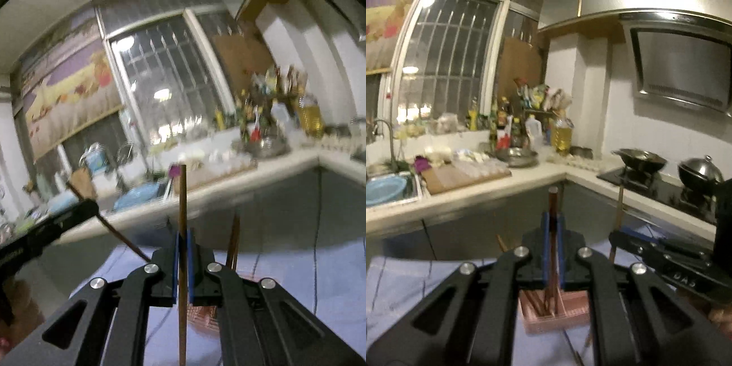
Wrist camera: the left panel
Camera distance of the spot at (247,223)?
About 69.3 centimeters
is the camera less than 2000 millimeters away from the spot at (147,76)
Yes
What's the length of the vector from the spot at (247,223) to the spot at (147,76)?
About 128.2 centimeters
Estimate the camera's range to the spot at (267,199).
About 66.5 centimeters
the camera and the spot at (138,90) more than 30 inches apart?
Yes
